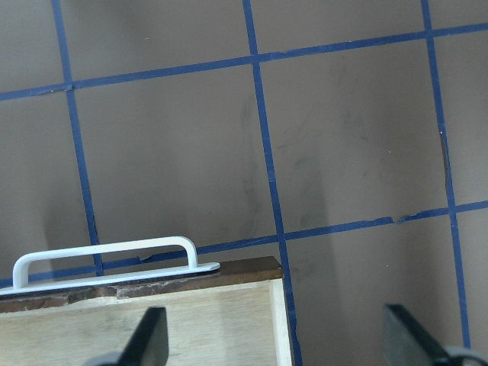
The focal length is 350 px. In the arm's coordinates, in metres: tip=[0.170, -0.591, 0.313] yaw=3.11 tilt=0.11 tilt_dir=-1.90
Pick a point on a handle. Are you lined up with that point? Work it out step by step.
Handle: at (20, 267)
Spot straight below the gripper: (248, 229)
Gap right in the picture ~ -0.212 m
Gap up in the picture ~ -0.011 m
Picture right, in the arm's axes = (cos(yaw), sin(yaw)) = (cos(3.11), sin(3.11)) = (-1.000, 0.032)
Picture up, in the arm's axes = (-sin(yaw), cos(yaw)) = (-0.032, -1.000)
Move = gap right * picture right + gap up * picture up = -0.212 * (-1.000, 0.032) + (-0.011) * (-0.032, -1.000) = (0.212, 0.004) m
Target = tip + move = (0.170, -0.591) + (0.212, 0.004) = (0.382, -0.587) m
Length of the move = sqrt(0.212**2 + 0.004**2) = 0.212 m
Lined up (within 0.02 m)? 0.212 >= 0.02, so no
